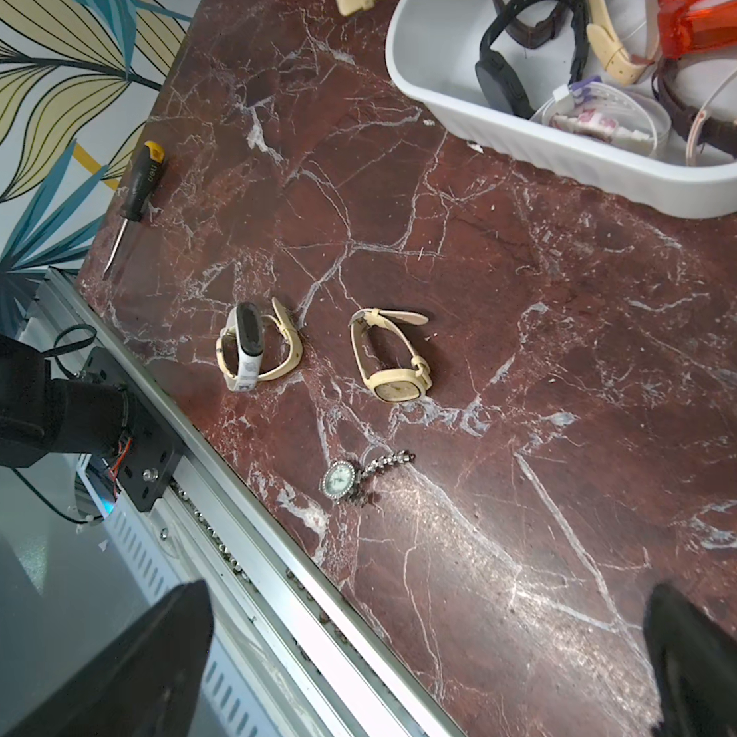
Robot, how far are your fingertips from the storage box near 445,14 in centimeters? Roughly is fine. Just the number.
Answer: 34
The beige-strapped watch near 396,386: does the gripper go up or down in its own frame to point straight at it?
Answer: down
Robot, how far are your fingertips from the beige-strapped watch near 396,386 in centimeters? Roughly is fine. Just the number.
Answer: 19
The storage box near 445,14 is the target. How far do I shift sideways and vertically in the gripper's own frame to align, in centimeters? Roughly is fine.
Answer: right: 2, up: 14
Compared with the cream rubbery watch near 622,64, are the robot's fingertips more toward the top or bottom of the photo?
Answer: bottom
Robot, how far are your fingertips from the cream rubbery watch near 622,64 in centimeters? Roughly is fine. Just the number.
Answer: 28
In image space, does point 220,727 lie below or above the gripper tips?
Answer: below
